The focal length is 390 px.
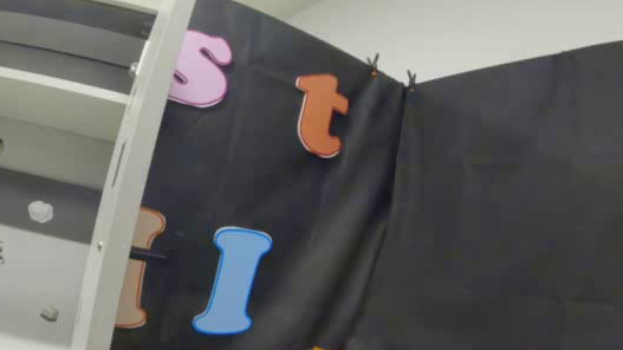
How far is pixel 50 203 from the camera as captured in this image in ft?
1.91

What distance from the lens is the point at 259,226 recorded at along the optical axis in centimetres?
89.8

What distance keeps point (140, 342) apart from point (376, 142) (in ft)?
2.91

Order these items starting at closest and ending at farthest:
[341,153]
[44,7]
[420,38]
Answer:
1. [44,7]
2. [341,153]
3. [420,38]

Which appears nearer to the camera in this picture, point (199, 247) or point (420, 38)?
point (199, 247)

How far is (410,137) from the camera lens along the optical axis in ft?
3.80

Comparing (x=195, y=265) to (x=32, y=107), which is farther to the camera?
(x=195, y=265)

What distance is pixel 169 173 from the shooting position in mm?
783

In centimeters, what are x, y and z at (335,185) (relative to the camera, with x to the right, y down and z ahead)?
(6.5, 3.0, 101.9)

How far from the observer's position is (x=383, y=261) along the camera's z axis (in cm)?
103.2

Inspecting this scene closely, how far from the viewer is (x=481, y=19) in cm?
120.7

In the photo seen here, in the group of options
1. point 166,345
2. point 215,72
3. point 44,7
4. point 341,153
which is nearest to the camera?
point 44,7

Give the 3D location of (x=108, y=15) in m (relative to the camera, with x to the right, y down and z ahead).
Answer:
(-0.288, -0.287, 0.471)

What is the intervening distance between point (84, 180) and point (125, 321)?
368 mm

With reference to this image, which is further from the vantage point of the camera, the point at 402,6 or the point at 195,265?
the point at 402,6

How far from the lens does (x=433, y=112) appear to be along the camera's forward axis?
1132 millimetres

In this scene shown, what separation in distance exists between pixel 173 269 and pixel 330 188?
1.540ft

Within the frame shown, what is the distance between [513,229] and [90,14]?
0.98 m

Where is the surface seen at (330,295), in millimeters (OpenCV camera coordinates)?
(63, 357, 968)

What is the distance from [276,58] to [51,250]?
78.0 cm

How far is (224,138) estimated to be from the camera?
2.851 ft

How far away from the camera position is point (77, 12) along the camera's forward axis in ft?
1.49

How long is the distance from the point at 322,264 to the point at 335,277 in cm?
5.6
